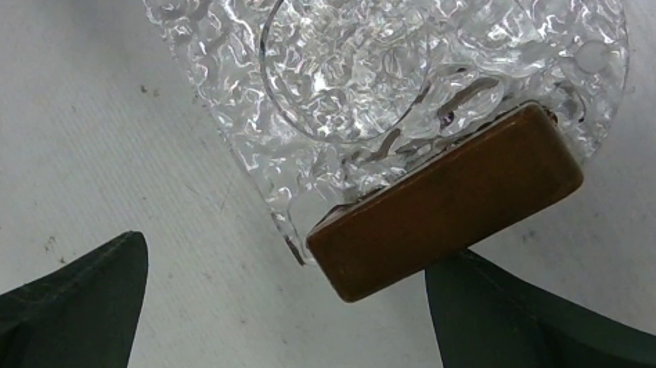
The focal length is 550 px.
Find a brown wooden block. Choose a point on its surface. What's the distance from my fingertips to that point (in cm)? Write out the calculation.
Where the fingertips would meet: pixel (284, 249), depth ≈ 14.9 cm
Brown wooden block: pixel (514, 168), depth ≈ 10.6 cm
Forward = object depth - fingertip depth = 10.6 - 14.9 = -4.3 cm
Right of the fingertips ≈ 4.6 cm
Down from the fingertips ≈ -2.1 cm
Straight-line distance = √(forward² + right² + down²) = √((-4.3)² + 4.6² + (-2.1)²) = 6.6 cm
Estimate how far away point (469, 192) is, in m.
0.11
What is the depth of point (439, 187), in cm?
11.0
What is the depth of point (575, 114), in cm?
17.1
